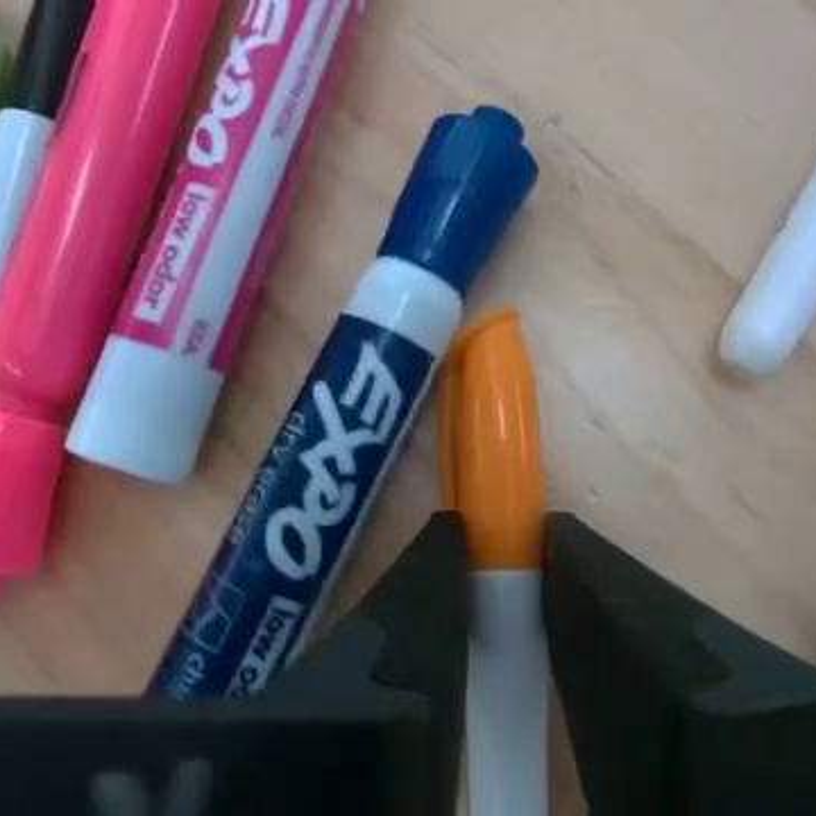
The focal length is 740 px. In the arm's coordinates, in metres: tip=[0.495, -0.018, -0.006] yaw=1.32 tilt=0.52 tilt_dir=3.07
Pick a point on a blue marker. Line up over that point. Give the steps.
Blue marker: at (282, 556)
Going straight down, the gripper lands at: (505, 535)
Gap right in the picture: about -0.030 m
Gap up in the picture: about -0.004 m
Picture right, in the arm's axes = (cos(yaw), sin(yaw)) = (cos(1.32), sin(1.32)) = (0.248, 0.969)
Picture up, in the arm's axes = (-sin(yaw), cos(yaw)) = (-0.969, 0.248)
Move = gap right * picture right + gap up * picture up = -0.030 * (0.248, 0.969) + (-0.004) * (-0.969, 0.248) = (-0.004, -0.030) m
Target = tip + move = (0.495, -0.018) + (-0.004, -0.030) = (0.491, -0.048) m
Distance to move = sqrt((-0.004)^2 + (-0.030)^2) = 0.030 m
Lined up before moving (within 0.02 m)? 0.030 >= 0.02, so no
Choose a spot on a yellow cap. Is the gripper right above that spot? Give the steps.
Yellow cap: at (493, 486)
Going straight down, the gripper lands at: (505, 535)
Gap right in the picture: about -0.002 m
Gap up in the picture: about 0.007 m
Picture right, in the arm's axes = (cos(yaw), sin(yaw)) = (cos(1.32), sin(1.32)) = (0.248, 0.969)
Picture up, in the arm's axes = (-sin(yaw), cos(yaw)) = (-0.969, 0.248)
Move = gap right * picture right + gap up * picture up = -0.002 * (0.248, 0.969) + 0.007 * (-0.969, 0.248) = (-0.007, 0.000) m
Target = tip + move = (0.495, -0.018) + (-0.007, 0.000) = (0.488, -0.018) m
Distance to move = sqrt((-0.007)^2 + 0.000^2) = 0.007 m
Lined up (within 0.02 m)? 0.007 < 0.02, so yes
